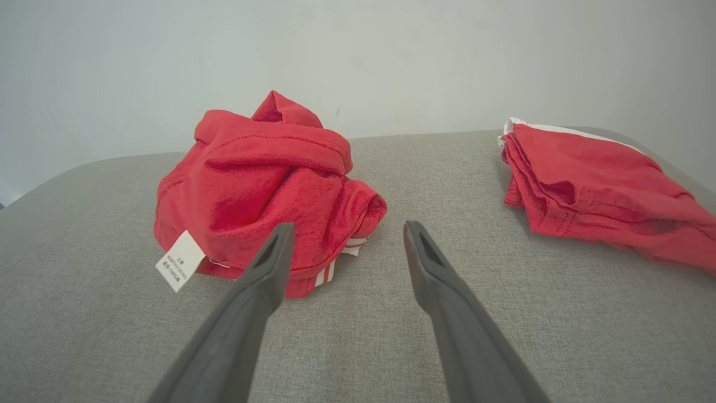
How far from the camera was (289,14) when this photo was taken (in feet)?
1.601

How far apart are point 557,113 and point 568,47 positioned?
11.9 centimetres

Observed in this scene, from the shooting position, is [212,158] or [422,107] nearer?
[212,158]

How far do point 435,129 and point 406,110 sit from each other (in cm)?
7.4

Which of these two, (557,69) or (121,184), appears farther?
(557,69)

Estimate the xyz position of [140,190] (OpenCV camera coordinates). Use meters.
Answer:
(-0.306, -0.045, 0.373)

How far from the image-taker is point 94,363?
7.76 inches

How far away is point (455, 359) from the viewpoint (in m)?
0.064

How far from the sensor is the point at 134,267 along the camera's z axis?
258mm

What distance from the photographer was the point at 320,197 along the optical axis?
190 millimetres

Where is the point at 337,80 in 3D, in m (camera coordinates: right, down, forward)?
(-0.044, -0.286, 0.549)

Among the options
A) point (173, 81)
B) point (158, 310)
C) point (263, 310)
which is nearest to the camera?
point (263, 310)

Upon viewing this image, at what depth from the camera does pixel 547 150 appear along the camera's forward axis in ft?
0.849

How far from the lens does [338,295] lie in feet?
0.696

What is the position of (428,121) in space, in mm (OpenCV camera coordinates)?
(147, -214, 578)

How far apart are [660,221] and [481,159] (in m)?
0.182

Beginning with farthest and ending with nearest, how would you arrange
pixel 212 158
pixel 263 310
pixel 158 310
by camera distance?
pixel 158 310 → pixel 212 158 → pixel 263 310

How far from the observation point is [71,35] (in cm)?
53.6

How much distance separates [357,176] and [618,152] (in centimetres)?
27.6

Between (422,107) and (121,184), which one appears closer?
(121,184)

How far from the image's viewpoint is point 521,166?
0.254m

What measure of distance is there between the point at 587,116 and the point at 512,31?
233 millimetres

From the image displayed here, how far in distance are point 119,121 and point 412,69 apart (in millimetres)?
705
